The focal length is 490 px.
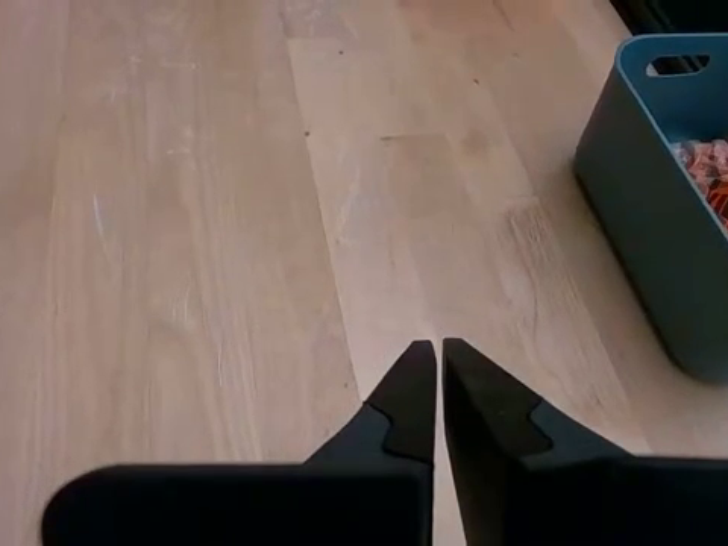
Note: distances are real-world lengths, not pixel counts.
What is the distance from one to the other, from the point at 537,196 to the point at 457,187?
54 millimetres

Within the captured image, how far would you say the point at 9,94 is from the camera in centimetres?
29.6

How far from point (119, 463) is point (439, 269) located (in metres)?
0.181

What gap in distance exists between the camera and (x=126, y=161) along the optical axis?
0.284m

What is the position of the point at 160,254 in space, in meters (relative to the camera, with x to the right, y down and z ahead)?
(-0.106, -0.010, 0.259)

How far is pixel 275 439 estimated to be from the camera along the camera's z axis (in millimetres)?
223

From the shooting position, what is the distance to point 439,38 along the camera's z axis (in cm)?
38.0

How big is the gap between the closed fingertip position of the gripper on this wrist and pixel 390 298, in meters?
0.157

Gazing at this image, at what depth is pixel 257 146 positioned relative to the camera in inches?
11.92

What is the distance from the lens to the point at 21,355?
0.226m

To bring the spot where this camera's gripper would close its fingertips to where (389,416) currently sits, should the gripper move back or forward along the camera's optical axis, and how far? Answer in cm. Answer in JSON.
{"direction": "back", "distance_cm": 3.9}

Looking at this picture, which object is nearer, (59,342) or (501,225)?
(59,342)

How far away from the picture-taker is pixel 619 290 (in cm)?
28.7

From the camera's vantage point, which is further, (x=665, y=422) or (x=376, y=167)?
(x=376, y=167)

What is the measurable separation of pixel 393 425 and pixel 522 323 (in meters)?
0.218

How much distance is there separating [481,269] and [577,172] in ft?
0.366

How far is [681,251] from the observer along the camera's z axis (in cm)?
23.9

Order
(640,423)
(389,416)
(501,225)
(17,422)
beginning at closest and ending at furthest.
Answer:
(389,416) < (17,422) < (640,423) < (501,225)

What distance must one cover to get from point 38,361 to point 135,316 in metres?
0.044

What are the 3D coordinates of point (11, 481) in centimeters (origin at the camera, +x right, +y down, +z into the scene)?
(-14.2, 8.4, 20.2)

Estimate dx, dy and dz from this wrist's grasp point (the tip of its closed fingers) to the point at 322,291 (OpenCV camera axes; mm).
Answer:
(-37, -9, 153)

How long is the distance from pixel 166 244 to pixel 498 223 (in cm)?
19.1

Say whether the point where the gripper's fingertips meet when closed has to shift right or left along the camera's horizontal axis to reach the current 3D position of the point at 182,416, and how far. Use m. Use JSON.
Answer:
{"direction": "left", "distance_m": 0.097}

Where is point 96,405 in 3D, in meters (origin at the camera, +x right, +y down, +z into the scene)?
(-0.118, 0.059, 0.220)

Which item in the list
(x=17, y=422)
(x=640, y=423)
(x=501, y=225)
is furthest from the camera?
(x=501, y=225)

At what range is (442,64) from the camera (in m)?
0.365

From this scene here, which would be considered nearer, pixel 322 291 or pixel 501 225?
pixel 322 291
